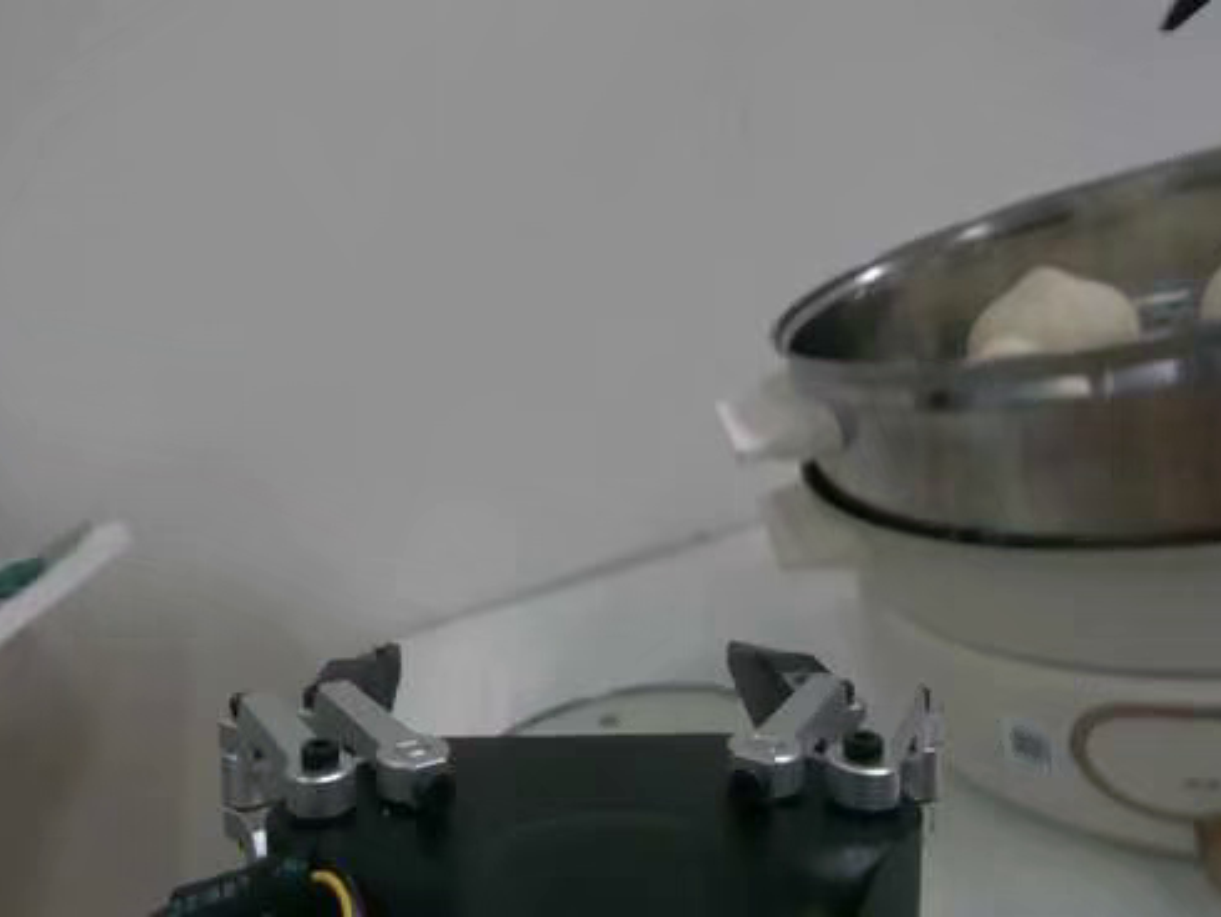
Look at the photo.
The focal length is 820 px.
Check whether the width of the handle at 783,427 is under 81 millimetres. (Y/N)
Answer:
Y
